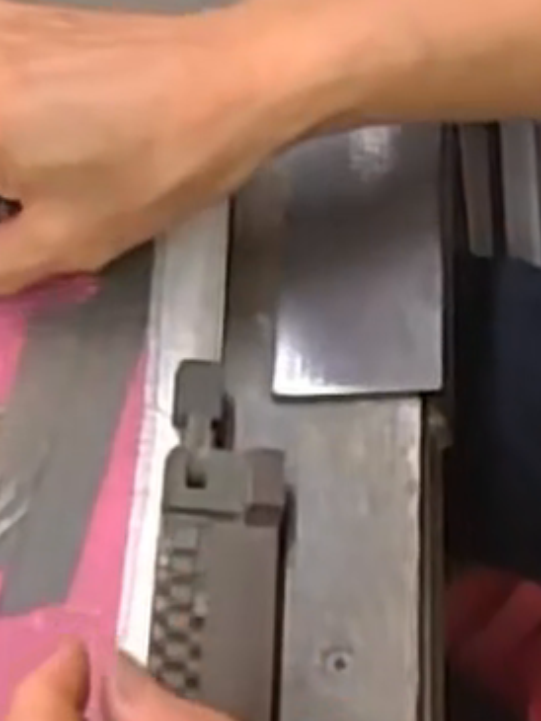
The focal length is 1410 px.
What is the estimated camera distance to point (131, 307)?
0.424 metres

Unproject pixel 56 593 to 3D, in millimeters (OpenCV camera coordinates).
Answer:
(-57, 61, 398)

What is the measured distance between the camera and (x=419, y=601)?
15.53 inches

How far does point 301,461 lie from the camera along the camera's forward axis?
40.9 cm

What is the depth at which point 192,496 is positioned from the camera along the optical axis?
1.282ft

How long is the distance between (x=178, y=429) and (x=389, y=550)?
0.067 meters

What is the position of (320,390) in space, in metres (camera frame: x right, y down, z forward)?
(0.015, 0.008, 0.413)

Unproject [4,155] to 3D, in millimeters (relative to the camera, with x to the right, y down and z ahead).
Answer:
(-69, -54, 372)

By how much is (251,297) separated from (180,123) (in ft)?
0.262

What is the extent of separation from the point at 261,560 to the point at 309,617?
22 millimetres

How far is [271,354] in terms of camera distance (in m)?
0.423

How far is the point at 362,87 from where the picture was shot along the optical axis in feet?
1.213

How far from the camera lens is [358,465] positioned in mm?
408

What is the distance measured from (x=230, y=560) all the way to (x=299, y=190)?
121 millimetres

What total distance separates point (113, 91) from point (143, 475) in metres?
0.108

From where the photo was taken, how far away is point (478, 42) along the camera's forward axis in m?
0.366

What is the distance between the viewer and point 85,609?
0.395m

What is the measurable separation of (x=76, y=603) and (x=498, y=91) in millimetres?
178
